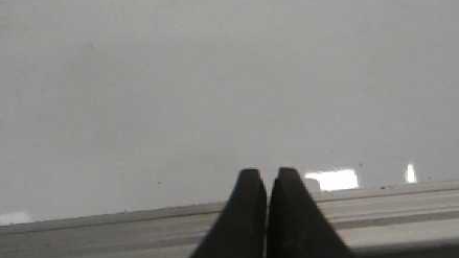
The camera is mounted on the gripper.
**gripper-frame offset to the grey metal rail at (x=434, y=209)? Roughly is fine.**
The TCP reaches the grey metal rail at (x=434, y=209) after a tool-frame translation of 0.05 metres right, 0.03 metres down and 0.04 metres forward.

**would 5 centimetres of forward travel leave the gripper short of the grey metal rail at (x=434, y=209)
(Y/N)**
N

